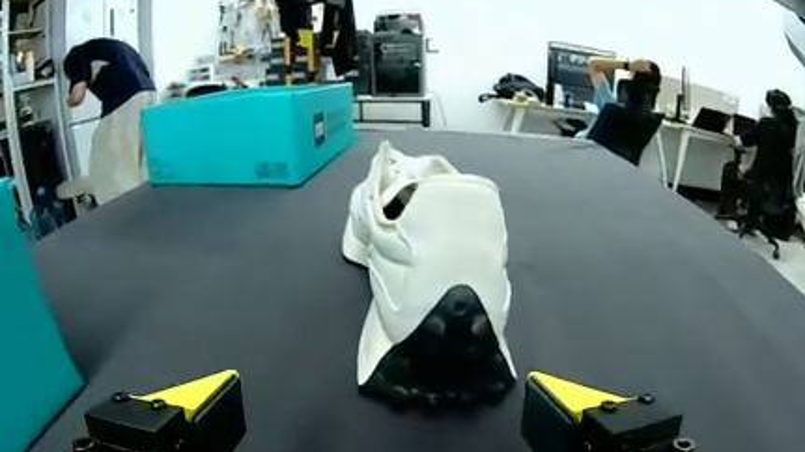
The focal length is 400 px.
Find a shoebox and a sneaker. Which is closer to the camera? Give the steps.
Shoebox: pixel (262, 135), depth: about 54.9 cm
Sneaker: pixel (428, 234), depth: about 17.2 cm
Depths: 17.2 < 54.9
Closer to the camera: sneaker
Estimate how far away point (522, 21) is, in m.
2.757
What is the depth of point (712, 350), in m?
0.212
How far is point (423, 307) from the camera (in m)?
0.176
